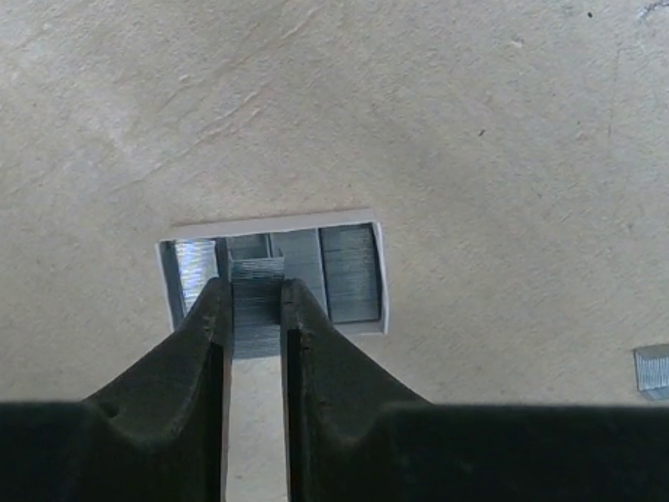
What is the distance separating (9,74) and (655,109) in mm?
158

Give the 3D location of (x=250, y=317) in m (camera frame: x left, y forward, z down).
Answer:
(0.022, 0.165, 0.017)

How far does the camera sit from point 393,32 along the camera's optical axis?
14.9 centimetres

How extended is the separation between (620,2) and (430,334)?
0.092 m

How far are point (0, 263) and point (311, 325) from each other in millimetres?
106

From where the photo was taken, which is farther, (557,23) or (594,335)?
(594,335)

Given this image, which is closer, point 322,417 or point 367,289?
point 322,417

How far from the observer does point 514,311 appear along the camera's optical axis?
0.172m

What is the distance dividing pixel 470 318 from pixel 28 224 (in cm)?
12.2

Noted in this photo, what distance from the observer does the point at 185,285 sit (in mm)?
170

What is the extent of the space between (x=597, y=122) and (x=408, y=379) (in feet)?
0.267

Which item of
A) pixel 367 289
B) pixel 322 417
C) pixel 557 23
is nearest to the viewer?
pixel 322 417

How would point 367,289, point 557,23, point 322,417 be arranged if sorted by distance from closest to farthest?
point 322,417 < point 557,23 < point 367,289

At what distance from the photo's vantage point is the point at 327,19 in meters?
0.148

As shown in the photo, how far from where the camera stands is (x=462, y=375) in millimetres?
178

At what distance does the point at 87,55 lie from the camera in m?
0.150

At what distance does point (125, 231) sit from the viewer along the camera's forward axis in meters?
0.165

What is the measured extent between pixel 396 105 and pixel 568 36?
0.136ft

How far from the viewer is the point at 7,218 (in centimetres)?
16.4

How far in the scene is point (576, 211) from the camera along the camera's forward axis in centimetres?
16.3

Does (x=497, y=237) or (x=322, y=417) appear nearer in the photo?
(x=322, y=417)

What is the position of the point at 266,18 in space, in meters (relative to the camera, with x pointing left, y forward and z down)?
(0.016, 0.148, -0.056)

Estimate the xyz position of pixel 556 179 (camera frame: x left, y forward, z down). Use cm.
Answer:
(-5.4, 16.0, -1.8)
